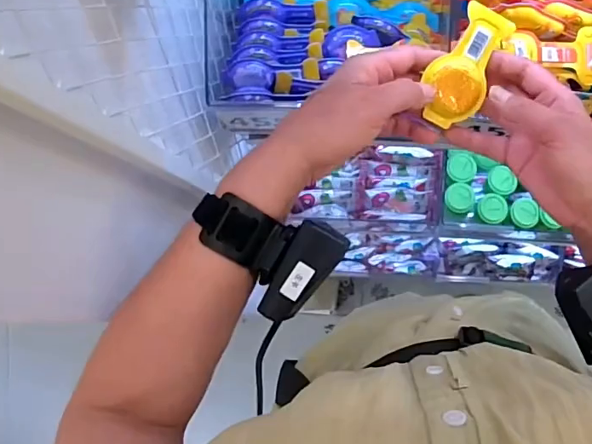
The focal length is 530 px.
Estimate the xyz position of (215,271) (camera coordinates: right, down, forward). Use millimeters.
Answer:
(-49, 29, 319)

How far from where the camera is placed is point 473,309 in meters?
0.421

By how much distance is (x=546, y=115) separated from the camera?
0.302 metres

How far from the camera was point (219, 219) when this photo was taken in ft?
1.056

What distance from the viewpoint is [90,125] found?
0.949 feet

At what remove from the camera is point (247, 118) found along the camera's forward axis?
1.602 feet

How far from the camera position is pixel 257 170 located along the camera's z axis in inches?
12.89

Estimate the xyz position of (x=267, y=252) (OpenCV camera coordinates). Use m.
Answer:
(-0.018, 0.020, 0.337)

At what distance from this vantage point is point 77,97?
28.4 cm

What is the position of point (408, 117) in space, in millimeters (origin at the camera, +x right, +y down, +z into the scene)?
(81, -77, 373)

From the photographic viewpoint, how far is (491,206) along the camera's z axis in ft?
2.086

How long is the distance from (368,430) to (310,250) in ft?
0.491

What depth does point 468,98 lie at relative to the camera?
34.6cm
